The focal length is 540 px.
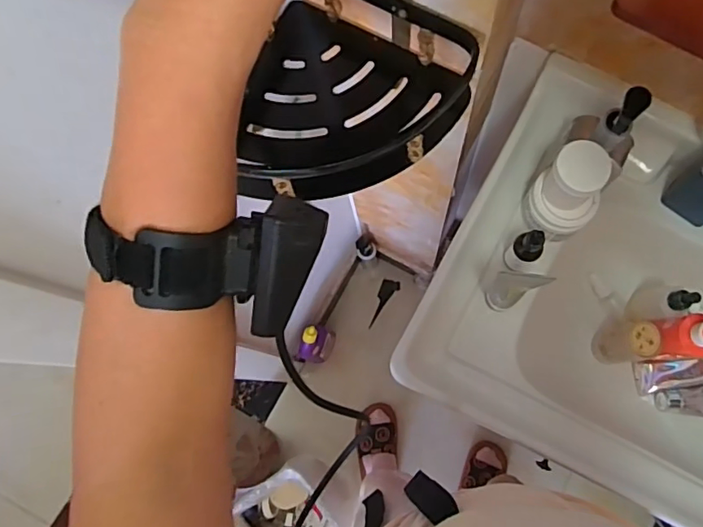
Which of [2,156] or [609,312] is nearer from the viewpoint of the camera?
[2,156]

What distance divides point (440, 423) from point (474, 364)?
0.79 m

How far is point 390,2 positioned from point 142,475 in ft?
1.46

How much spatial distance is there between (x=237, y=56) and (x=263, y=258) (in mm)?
91

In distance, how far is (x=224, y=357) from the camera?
0.29 meters

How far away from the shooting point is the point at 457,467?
1.37 m

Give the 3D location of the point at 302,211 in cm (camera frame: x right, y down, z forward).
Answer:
(-2.3, -2.5, 27.2)

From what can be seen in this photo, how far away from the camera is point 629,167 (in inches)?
28.88

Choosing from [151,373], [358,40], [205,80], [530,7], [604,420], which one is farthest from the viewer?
[604,420]

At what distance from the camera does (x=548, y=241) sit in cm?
68.4

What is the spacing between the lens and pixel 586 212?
64.5 cm

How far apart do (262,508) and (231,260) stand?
3.761 ft

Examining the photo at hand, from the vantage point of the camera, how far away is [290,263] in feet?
0.91

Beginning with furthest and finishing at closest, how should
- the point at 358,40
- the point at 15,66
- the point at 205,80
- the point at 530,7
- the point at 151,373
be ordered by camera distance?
the point at 530,7, the point at 358,40, the point at 15,66, the point at 151,373, the point at 205,80

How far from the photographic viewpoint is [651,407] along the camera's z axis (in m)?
0.74

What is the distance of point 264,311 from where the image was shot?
28.6 cm

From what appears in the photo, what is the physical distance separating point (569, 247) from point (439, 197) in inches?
9.16

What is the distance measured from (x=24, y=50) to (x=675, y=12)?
0.52 m

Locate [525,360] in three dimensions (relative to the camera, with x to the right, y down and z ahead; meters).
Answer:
(0.273, 0.153, 0.806)

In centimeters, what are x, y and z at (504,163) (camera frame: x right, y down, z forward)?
(20.5, -13.1, 70.4)

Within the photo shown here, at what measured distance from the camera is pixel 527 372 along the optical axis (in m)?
0.80

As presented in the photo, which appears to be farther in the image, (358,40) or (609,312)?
(609,312)

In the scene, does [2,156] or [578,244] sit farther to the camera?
[578,244]
